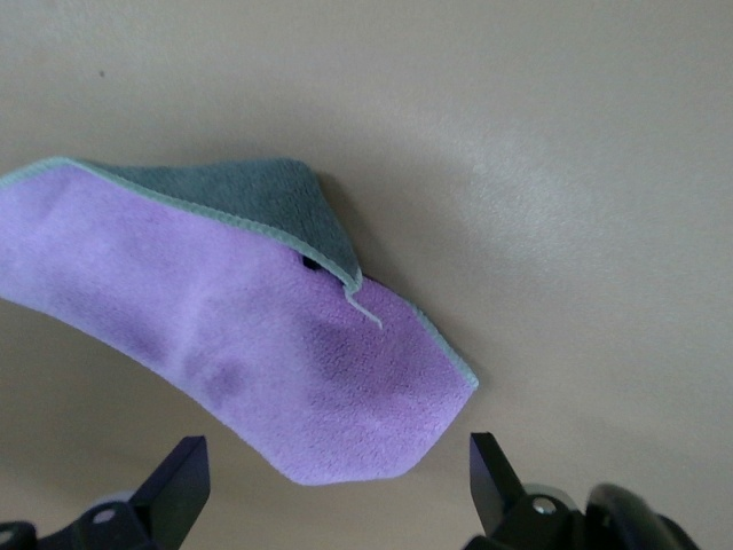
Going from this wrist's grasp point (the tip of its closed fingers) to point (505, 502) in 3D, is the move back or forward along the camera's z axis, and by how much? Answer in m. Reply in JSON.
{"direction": "back", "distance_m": 0.053}

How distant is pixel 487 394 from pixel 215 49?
0.209m

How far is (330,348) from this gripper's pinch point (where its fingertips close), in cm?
5.1

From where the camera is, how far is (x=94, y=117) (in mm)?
213

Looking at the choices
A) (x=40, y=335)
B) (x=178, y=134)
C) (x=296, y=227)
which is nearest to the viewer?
(x=296, y=227)

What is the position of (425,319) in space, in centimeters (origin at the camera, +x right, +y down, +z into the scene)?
(2.7, 2.0, 21.5)

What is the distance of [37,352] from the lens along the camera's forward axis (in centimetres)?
24.0

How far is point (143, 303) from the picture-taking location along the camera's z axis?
22.4cm

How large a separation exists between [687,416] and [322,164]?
214 millimetres

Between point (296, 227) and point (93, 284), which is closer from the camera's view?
point (296, 227)

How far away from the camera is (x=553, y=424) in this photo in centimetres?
22.0

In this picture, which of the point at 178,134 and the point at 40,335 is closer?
the point at 178,134

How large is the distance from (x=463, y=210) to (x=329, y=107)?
0.255 feet

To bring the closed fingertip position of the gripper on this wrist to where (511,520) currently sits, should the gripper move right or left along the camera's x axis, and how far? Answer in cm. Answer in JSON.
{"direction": "right", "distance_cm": 4.3}

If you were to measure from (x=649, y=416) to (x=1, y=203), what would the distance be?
0.340 meters

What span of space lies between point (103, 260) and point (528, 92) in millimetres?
219

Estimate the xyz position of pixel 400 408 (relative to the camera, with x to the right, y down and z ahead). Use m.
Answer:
(0.015, 0.063, 0.211)

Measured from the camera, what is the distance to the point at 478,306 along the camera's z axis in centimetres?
21.3

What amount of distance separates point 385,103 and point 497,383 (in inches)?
5.67

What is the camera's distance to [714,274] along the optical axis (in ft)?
0.656

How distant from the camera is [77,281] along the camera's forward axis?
0.743ft

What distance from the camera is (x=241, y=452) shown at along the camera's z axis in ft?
0.786

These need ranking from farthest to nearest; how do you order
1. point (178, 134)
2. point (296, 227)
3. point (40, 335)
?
1. point (40, 335)
2. point (178, 134)
3. point (296, 227)

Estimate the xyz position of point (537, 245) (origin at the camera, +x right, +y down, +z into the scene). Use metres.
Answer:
(0.078, -0.014, 0.205)

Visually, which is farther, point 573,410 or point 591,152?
point 573,410

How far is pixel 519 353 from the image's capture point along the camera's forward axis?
0.215 meters

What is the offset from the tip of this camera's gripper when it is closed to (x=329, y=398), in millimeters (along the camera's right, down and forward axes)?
(-8, -3, 45)
